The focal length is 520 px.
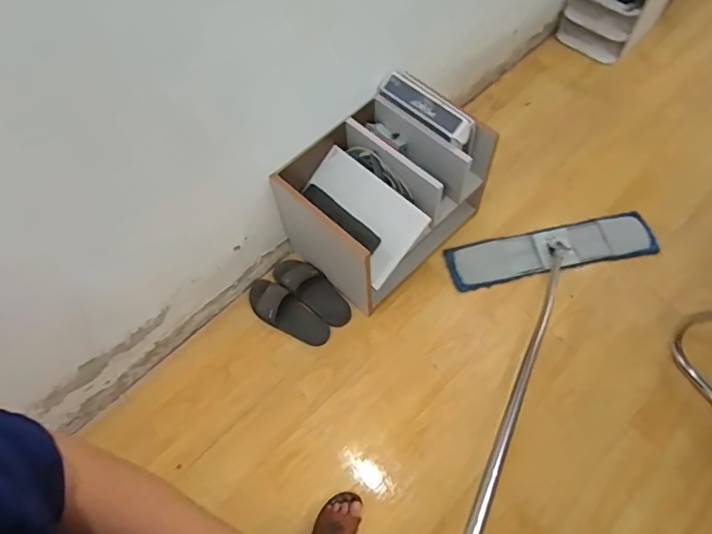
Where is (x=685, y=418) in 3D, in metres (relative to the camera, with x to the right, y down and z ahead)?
(0.826, 0.380, 1.266)

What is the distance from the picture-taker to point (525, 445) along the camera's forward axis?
4.089 ft

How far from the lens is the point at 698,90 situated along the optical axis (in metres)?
1.808

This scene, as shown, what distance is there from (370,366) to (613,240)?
0.795 meters

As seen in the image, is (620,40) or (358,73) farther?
(620,40)

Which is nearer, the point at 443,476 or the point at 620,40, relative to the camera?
the point at 443,476

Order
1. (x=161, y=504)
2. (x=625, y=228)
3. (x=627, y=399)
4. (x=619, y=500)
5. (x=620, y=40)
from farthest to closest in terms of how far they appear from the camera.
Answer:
1. (x=620, y=40)
2. (x=625, y=228)
3. (x=627, y=399)
4. (x=619, y=500)
5. (x=161, y=504)

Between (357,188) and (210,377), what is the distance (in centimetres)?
62.4

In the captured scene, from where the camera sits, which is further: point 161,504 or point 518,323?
point 518,323

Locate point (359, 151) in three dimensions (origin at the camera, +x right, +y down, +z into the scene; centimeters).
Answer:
(1.0, -29.7, 133.0)

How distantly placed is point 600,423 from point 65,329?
1233 millimetres

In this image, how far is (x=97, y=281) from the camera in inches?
39.96

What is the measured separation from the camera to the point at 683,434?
4.121ft

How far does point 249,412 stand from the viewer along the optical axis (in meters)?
1.321

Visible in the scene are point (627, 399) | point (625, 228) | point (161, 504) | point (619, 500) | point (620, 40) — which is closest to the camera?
point (161, 504)

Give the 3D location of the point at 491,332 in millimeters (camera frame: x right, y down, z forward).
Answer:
(371, 179, 1407)

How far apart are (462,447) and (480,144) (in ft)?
2.488

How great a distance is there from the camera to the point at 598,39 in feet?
6.052

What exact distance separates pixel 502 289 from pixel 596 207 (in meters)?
0.433

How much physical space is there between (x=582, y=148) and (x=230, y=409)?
4.422ft

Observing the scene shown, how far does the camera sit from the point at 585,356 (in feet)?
4.453

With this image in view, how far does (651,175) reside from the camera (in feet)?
5.338

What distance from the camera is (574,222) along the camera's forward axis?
5.117 ft
